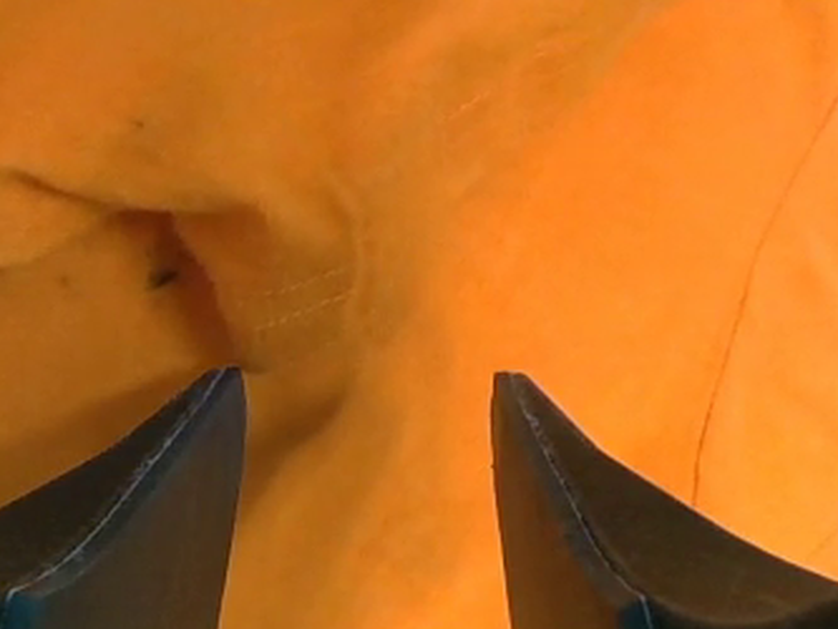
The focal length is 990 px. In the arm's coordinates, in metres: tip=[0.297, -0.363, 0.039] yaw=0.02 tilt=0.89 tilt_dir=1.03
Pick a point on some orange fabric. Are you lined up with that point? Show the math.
Orange fabric: at (371, 31)
Where the gripper would land if lowered vertically: (321, 375)
Error right in the image: about 0.001 m
Error up in the image: about 0.053 m
Image right, in the arm's axes = (cos(yaw), sin(yaw)) = (cos(0.02), sin(0.02)) = (1.000, 0.020)
Image up, in the arm's axes = (-sin(yaw), cos(yaw)) = (-0.020, 1.000)
Move = error right * image right + error up * image up = 0.001 * (1.000, 0.020) + 0.053 * (-0.020, 1.000) = (0.000, 0.053) m
Goal = tip + move = (0.297, -0.363) + (0.000, 0.053) = (0.297, -0.310) m
Distance to move = sqrt(0.000^2 + 0.053^2) = 0.053 m
Lined up (within 0.02 m)? 0.053 >= 0.02, so no
